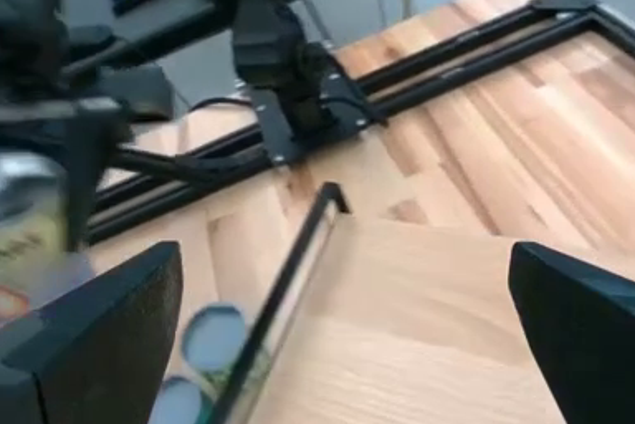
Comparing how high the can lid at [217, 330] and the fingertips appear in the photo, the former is lower.
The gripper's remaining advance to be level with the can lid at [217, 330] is 300 millimeters.
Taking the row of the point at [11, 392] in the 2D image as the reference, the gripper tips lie above it.
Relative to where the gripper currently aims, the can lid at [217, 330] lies 88 millimeters to the left and 247 millimeters down.
